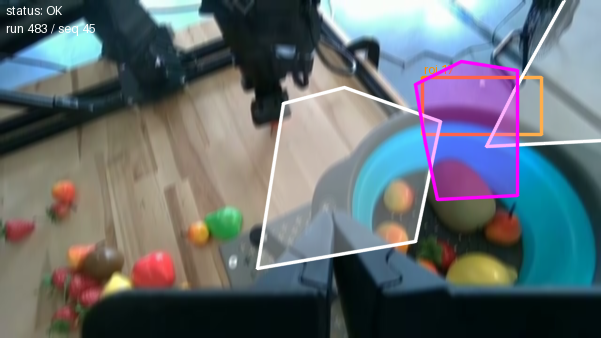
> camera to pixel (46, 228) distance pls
49 cm from the camera.
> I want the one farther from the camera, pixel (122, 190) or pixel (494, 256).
Pixel (122, 190) sits farther back.
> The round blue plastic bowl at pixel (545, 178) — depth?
The camera is 26 cm from the round blue plastic bowl at pixel (545, 178).
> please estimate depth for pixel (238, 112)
It's roughly 58 cm from the lens.
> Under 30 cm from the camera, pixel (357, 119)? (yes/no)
No
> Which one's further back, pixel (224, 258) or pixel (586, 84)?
Pixel (586, 84).
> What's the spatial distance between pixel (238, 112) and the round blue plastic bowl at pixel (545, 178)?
I get 48 cm.
